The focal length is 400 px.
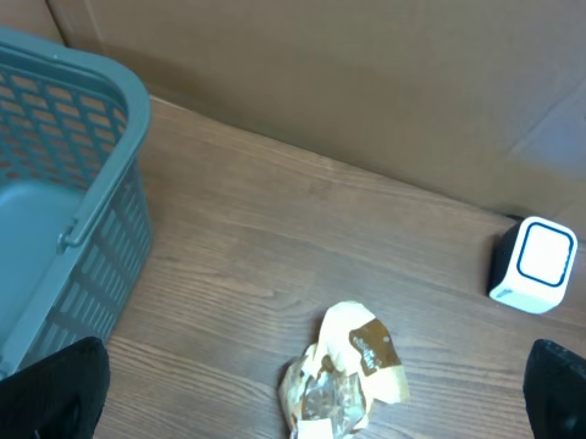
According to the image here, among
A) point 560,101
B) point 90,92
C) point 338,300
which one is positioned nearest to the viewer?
point 90,92

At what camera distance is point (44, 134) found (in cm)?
47.4

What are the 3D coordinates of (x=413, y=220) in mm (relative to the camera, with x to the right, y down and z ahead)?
(201, 1, 653)

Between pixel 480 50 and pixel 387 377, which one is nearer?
pixel 480 50

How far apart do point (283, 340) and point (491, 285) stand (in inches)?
13.15

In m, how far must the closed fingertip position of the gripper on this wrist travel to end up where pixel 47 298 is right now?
0.272

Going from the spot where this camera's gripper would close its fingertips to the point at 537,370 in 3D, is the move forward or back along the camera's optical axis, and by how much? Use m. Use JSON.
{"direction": "back", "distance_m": 0.018}

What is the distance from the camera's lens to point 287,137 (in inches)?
27.28

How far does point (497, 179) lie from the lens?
0.615 metres

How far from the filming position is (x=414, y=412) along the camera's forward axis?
522 mm

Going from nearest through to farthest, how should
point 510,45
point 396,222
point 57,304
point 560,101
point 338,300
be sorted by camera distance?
1. point 57,304
2. point 510,45
3. point 560,101
4. point 338,300
5. point 396,222

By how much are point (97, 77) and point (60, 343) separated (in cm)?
23.7

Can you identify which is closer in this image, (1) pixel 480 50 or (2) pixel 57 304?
(2) pixel 57 304

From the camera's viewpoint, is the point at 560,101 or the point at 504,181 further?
the point at 504,181

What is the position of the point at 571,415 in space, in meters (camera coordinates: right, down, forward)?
(0.049, 0.035, 0.067)

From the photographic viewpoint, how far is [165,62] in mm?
656

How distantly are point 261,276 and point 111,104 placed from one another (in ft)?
1.004

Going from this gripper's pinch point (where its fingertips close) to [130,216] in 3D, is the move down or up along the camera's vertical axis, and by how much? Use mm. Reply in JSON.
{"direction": "up", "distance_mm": 37}

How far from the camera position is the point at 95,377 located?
0.081 m

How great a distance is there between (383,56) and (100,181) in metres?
0.371

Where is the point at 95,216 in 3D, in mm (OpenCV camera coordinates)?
(-151, -2, 311)

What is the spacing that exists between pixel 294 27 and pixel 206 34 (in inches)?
5.57

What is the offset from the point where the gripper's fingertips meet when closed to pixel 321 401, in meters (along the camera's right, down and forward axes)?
(0.031, 0.187, 0.381)

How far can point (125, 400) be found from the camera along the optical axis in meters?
0.497

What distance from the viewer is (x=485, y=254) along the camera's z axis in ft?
2.095

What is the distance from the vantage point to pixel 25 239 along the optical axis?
0.574m

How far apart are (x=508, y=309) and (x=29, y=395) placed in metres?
0.664
